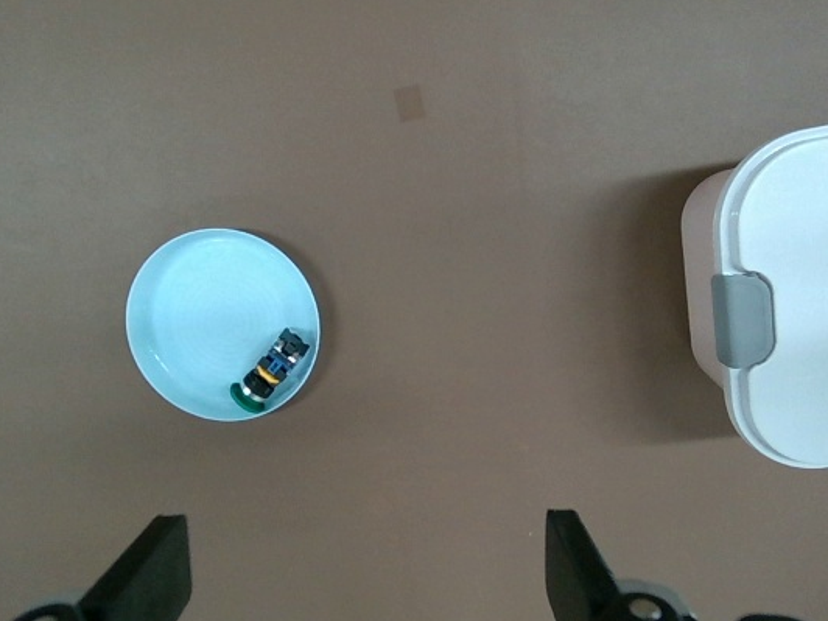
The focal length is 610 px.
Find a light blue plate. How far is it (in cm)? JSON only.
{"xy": [215, 294], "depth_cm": 57.8}
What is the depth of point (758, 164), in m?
0.386
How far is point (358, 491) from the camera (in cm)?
60.4
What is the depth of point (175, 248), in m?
0.566
